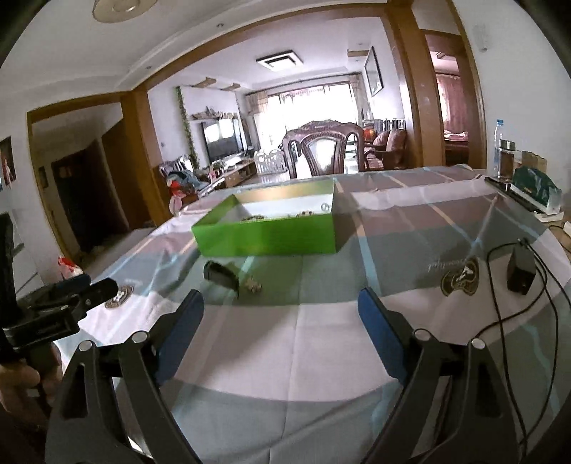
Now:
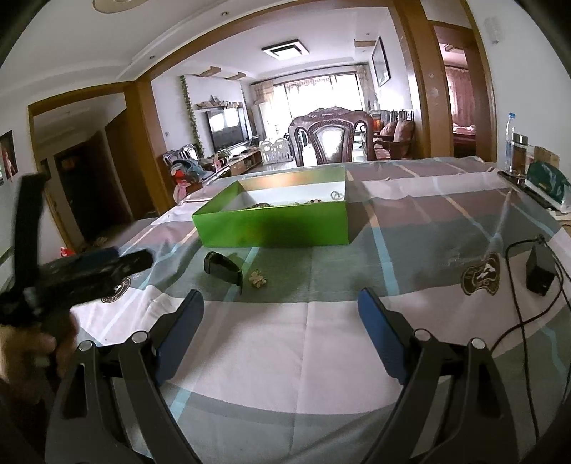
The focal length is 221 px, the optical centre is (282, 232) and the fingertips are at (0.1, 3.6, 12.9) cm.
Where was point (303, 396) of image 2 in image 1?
[294, 385]
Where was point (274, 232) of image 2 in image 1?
[268, 242]
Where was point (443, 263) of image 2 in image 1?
[424, 268]
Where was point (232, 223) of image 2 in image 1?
[229, 234]
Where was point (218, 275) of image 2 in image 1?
[216, 281]
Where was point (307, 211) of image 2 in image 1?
[298, 222]
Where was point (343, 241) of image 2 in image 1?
[330, 250]
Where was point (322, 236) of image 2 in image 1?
[312, 246]
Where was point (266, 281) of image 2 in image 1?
[260, 286]
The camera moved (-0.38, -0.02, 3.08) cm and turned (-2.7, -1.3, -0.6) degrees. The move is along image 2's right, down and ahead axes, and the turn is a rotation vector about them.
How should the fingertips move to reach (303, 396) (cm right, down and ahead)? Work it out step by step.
In image 1: (294, 385)
Lens distortion: too large to triangulate
Depth ≈ 14.9 cm
Right of the camera ≈ 1.8 cm
Down from the camera ≈ 14.0 cm
From the fingertips = (right, down, depth) - fingertips = (1.8, 14.0, 14.9) - (0.1, 3.6, 12.9) = (1.7, 10.4, 2.0) cm
Between the fingers? no
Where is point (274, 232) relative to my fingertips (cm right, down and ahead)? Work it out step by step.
In image 1: (268, 242)
Lens distortion: small
Corrected for the turn = (268, 242) rotated by (2.7, 1.3, 0.6) degrees = (273, 231)
Parallax in x = 273 - 274 = -1 px, too small to triangulate
Depth ≈ 35.2 cm
Right of the camera = (x - centre x) × depth / focal length = (274 - 282) × 35.2 / 221 = -1.3 cm
Down from the camera = (y - centre y) × depth / focal length = (232 - 232) × 35.2 / 221 = 0.0 cm
From the fingertips = (right, down, depth) - fingertips = (-1.3, 0.0, 35.2) - (0.1, 3.6, 12.9) = (-1.4, -3.6, 22.3) cm
Between the fingers? no
